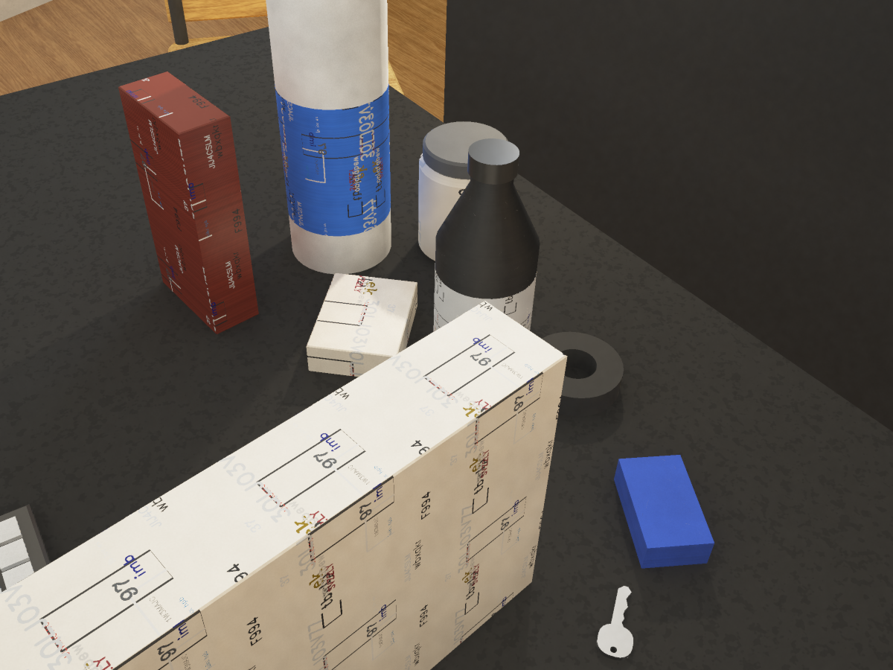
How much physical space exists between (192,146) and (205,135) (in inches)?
0.47

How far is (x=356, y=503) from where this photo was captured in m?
0.37

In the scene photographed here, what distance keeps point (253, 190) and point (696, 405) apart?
0.46m

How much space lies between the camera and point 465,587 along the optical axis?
49.1 cm

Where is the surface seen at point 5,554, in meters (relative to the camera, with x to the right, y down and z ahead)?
(-0.264, 0.131, 0.546)

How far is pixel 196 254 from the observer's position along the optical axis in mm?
675

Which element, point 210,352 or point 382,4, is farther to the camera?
point 210,352

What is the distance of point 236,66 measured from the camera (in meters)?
1.07

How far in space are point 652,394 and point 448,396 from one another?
1.032ft

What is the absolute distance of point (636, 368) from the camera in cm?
70.5

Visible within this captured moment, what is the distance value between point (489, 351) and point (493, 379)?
0.02m

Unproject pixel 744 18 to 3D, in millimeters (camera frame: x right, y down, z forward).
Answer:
(302, -320, 926)

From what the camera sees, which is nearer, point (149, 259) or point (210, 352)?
point (210, 352)

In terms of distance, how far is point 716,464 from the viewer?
63.5cm

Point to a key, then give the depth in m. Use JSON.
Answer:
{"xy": [616, 630], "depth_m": 0.534}

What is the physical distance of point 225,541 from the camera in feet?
1.15

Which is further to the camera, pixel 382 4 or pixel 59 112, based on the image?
pixel 59 112

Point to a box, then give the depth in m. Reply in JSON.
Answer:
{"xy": [361, 324], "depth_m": 0.695}

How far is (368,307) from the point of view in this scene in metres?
0.71
